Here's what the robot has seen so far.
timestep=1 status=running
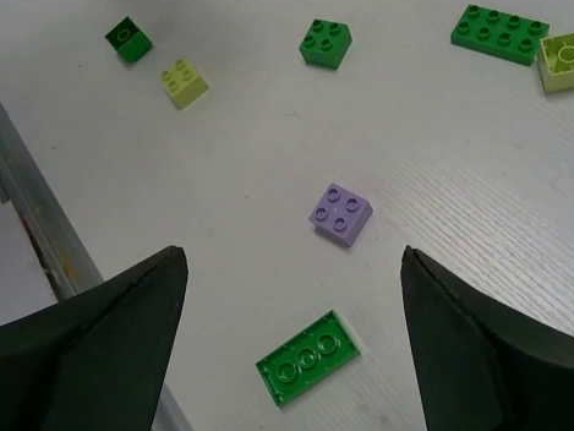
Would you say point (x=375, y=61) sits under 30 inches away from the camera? yes
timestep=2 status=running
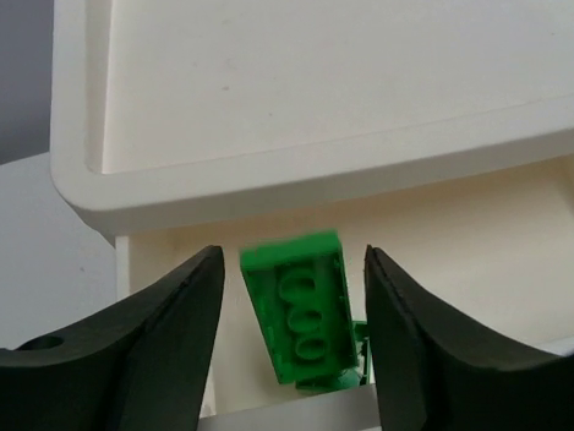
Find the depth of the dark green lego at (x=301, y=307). 6.3 inches
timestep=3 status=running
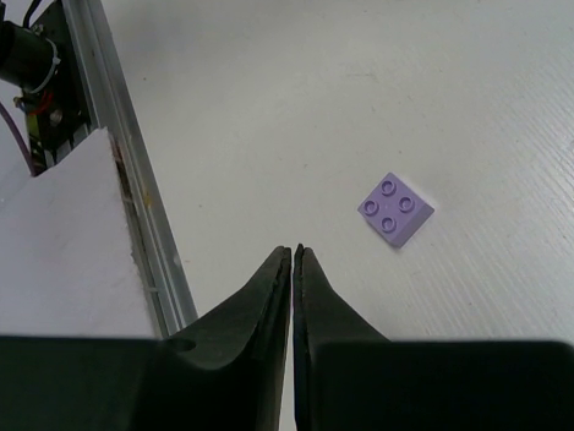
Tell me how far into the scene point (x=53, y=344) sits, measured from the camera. 1.3 inches
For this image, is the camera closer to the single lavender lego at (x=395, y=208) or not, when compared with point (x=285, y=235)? yes
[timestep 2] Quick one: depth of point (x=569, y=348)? 6.3 inches
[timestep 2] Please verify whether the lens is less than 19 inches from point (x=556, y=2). yes
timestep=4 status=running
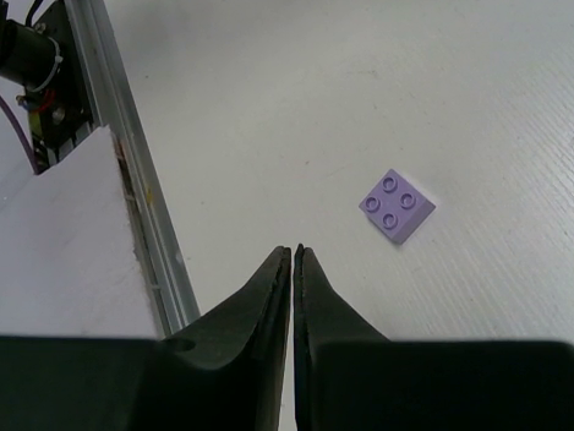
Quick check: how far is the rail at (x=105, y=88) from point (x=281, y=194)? 11.1 inches
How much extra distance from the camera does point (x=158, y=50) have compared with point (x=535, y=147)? 8.6 inches
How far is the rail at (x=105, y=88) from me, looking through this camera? 20.6 inches
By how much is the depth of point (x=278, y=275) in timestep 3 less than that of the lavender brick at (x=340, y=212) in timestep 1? 8.4 inches
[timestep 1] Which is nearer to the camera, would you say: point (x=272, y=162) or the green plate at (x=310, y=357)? the green plate at (x=310, y=357)
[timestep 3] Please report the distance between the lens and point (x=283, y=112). 14.6 inches
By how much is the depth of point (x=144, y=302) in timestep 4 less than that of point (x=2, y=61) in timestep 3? 3.9 inches
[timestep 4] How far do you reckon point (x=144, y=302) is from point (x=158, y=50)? 9.7 inches
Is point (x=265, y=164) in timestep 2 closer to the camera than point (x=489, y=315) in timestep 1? no
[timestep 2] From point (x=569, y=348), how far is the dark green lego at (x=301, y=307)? 3.7 inches
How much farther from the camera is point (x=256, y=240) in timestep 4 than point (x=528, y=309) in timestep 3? 4.4 inches
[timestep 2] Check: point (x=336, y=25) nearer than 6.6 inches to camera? no
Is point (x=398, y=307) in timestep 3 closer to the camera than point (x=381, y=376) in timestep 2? no
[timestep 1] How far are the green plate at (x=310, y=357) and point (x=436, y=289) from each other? 8.8 inches
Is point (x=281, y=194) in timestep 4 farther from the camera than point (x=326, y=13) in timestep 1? no
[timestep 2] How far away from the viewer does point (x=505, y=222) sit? 10.0 inches
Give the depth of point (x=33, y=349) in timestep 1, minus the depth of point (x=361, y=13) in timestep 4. -10.9 inches
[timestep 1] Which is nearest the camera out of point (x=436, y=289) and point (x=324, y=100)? point (x=436, y=289)
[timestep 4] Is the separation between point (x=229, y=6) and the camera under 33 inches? yes
